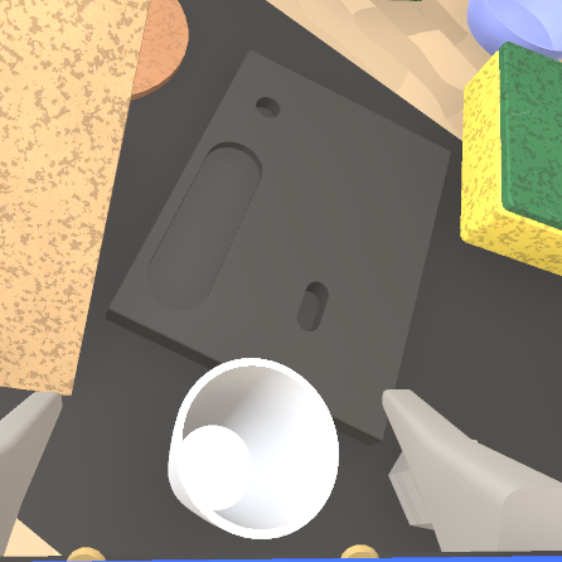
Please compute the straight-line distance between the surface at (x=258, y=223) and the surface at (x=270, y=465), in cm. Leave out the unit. 9.8
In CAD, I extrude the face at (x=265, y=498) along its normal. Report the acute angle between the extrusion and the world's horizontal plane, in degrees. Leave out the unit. 9
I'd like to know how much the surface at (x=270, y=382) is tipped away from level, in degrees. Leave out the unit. 82
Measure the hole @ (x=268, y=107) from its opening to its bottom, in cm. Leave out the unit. 0.8
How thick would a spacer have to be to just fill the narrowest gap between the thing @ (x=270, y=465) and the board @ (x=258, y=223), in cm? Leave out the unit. 1.7
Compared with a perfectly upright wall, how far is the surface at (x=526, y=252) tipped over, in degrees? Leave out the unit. 0
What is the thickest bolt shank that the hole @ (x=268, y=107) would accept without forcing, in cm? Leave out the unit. 1.2
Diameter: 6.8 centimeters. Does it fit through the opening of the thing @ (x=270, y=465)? Nope.
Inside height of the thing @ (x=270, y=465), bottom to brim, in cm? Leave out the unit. 5.1
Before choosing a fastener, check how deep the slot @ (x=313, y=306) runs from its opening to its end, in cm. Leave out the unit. 1.0
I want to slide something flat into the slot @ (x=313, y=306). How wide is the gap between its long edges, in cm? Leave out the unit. 1.0
